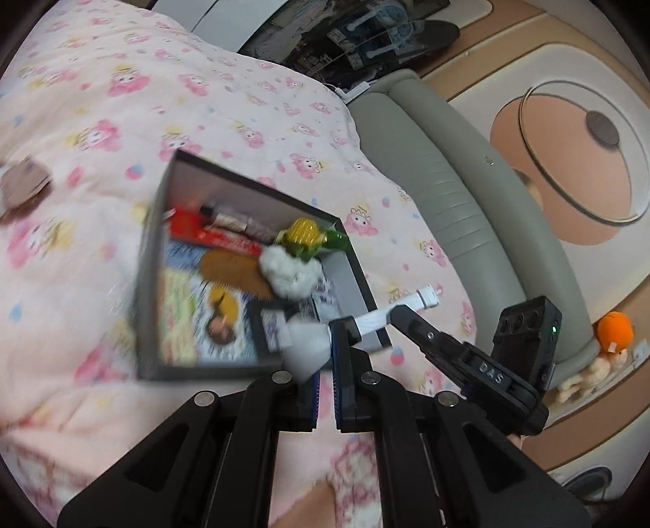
> Estimate, in the real 3D scene, the distance from the surface at (497, 173) to the surface at (218, 241).
0.911 metres.
> distance camera the surface at (474, 96)
0.875 metres.
> quick q: the surface at (486, 84) farther from cam than the surface at (439, 327)? Answer yes or no.
Yes.
